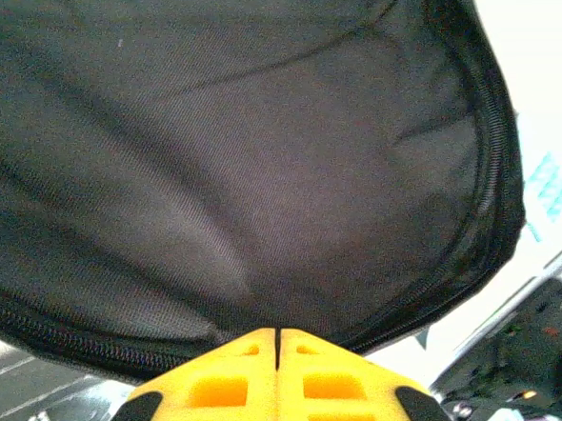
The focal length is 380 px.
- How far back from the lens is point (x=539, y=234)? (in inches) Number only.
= 16.6
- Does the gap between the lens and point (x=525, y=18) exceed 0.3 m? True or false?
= True.
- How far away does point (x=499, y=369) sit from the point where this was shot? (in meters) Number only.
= 0.386
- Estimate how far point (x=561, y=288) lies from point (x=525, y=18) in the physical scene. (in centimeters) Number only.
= 30.8
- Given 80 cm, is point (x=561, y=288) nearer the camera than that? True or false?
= True.
